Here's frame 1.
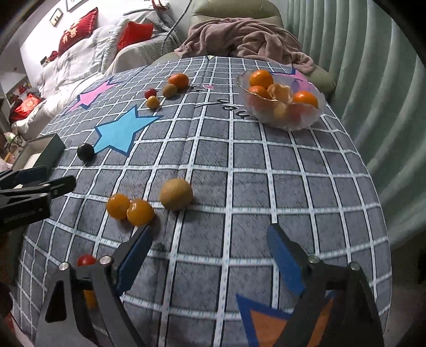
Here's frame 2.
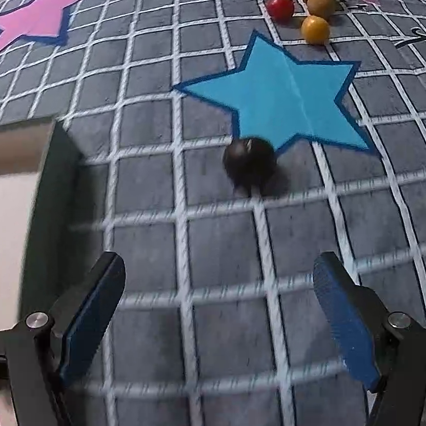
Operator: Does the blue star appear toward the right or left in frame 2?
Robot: Right.
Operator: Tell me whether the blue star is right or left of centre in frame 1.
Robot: Left.
